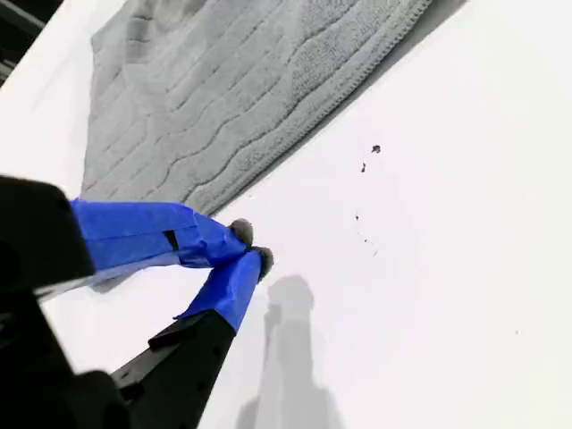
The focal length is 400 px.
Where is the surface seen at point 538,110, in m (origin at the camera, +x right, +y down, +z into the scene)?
(0.078, -0.032, 0.127)

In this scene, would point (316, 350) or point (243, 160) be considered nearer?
point (316, 350)

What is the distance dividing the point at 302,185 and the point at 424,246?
63 mm

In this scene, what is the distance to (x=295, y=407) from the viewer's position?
0.490 feet

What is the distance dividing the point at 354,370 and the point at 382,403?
0.046 feet

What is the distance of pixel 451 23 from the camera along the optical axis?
154 mm

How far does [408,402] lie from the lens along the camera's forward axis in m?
0.13

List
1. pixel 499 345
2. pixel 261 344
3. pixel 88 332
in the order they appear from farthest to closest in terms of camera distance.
pixel 88 332 → pixel 261 344 → pixel 499 345

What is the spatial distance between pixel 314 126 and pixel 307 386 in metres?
0.11

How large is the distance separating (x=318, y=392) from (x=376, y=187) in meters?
0.08

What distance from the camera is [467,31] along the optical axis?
0.489ft

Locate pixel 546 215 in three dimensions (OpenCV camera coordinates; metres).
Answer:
(0.074, 0.001, 0.117)

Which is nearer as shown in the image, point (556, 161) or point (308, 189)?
point (556, 161)

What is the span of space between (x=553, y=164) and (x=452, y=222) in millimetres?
33

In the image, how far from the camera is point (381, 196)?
15.4 cm

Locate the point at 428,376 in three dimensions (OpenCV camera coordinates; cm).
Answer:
(4.3, 5.0, 12.5)

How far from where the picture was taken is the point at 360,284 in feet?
0.48

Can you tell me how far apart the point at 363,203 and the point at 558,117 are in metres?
0.07

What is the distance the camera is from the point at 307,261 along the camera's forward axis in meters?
0.17

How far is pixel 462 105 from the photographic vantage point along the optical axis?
0.472 ft

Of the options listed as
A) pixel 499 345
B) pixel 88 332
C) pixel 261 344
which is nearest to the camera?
pixel 499 345

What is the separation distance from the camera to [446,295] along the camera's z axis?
128mm

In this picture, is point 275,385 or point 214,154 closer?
point 275,385
